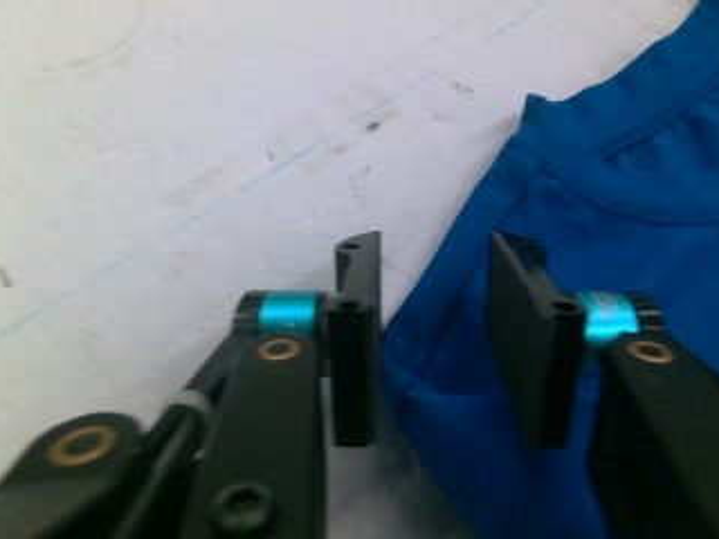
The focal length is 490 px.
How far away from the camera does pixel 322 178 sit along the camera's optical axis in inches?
5.09

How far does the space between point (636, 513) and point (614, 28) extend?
166 mm

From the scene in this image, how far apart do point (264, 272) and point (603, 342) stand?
0.245ft

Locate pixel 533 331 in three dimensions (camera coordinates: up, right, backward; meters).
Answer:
(-0.010, 0.028, -0.076)

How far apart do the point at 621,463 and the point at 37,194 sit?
0.135m

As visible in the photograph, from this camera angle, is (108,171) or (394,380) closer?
(394,380)

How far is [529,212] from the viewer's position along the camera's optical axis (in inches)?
4.76

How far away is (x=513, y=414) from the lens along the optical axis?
85 mm

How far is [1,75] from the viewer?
0.454 feet

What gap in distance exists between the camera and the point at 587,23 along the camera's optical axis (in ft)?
0.540

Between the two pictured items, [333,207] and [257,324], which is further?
[333,207]

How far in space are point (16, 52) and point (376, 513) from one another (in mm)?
154

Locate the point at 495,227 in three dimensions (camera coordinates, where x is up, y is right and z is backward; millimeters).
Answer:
(10, 34, -119)

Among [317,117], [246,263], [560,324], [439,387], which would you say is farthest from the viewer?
[317,117]

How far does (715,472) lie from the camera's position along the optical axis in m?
0.047

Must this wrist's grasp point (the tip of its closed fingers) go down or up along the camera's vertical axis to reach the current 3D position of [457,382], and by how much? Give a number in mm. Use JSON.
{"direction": "down", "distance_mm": 20}

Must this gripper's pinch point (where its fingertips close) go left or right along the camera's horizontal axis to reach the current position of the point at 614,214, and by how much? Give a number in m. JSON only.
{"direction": "right", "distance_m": 0.050}

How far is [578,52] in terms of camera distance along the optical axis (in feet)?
0.517

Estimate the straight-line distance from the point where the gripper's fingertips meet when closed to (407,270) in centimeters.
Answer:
1.0

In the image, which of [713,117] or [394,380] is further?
[713,117]

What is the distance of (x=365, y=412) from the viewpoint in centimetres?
7.9

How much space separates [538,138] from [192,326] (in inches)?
3.88

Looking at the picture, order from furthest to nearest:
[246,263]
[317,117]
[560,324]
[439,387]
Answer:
[317,117] → [246,263] → [439,387] → [560,324]

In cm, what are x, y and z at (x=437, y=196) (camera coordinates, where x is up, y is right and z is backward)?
(1.9, 2.1, -12.9)

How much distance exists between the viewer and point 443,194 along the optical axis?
129 mm

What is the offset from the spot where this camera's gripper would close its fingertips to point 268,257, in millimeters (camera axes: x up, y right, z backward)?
(5, -39, -8)
